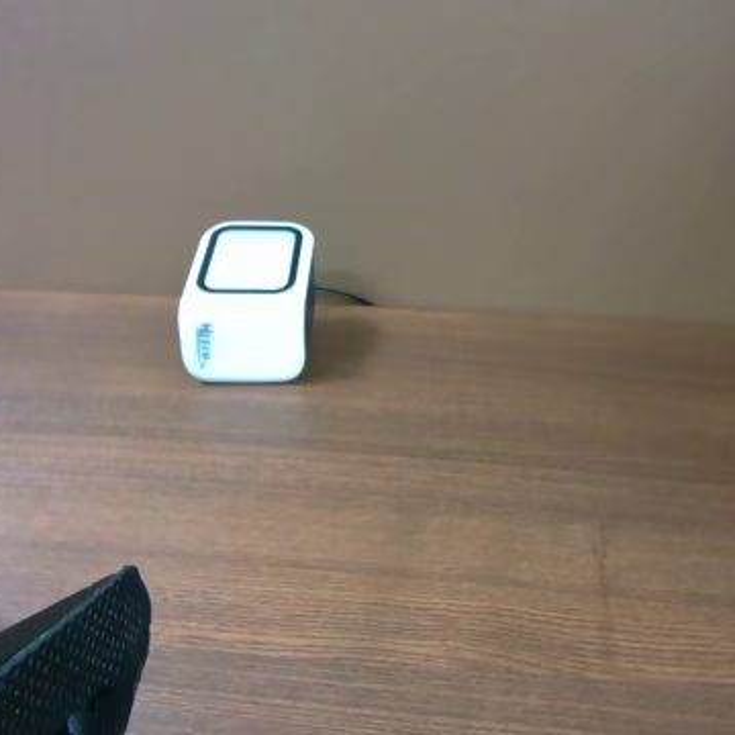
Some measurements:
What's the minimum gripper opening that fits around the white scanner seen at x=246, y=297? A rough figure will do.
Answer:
9 centimetres.
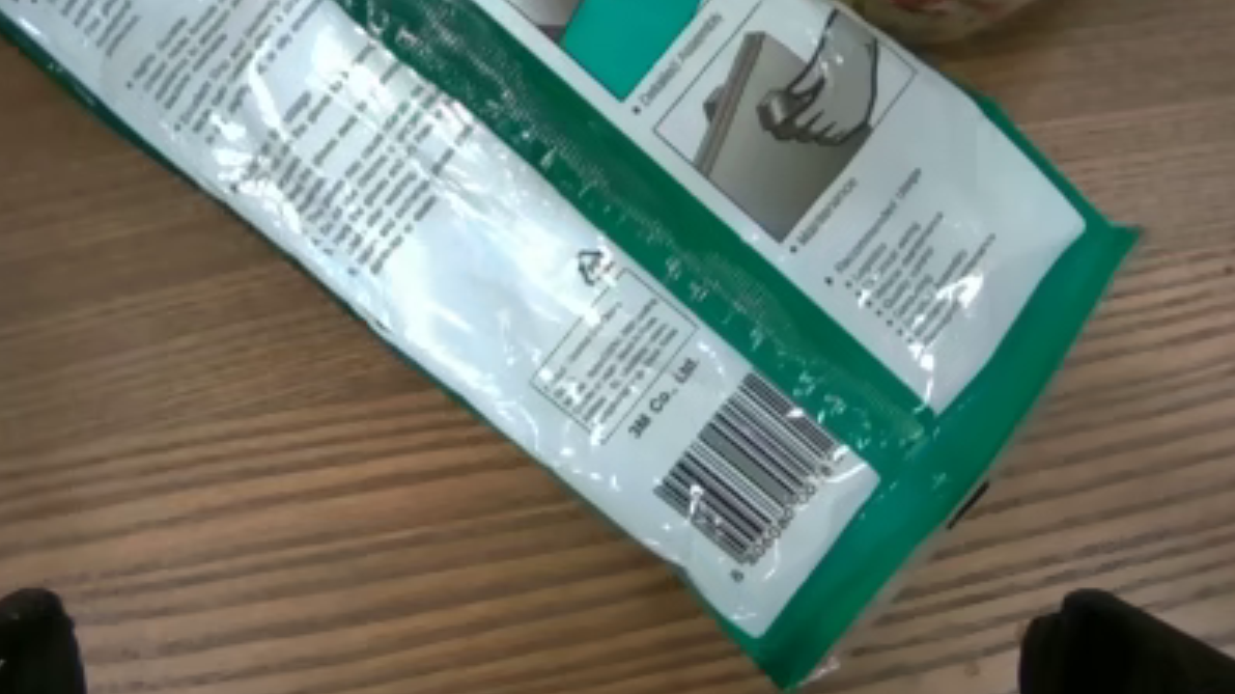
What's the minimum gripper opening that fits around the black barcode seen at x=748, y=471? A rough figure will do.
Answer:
4 centimetres.
